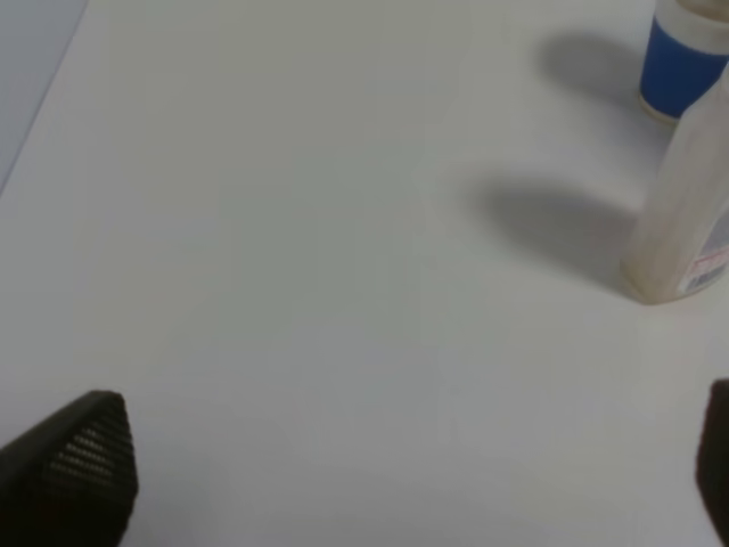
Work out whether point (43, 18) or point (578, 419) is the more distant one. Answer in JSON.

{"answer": "point (43, 18)"}

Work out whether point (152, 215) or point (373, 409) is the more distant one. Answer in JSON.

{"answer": "point (152, 215)"}

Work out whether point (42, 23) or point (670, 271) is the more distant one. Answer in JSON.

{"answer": "point (42, 23)"}

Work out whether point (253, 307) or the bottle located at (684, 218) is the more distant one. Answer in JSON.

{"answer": "point (253, 307)"}

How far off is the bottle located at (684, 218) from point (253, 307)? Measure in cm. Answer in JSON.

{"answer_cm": 23.5}

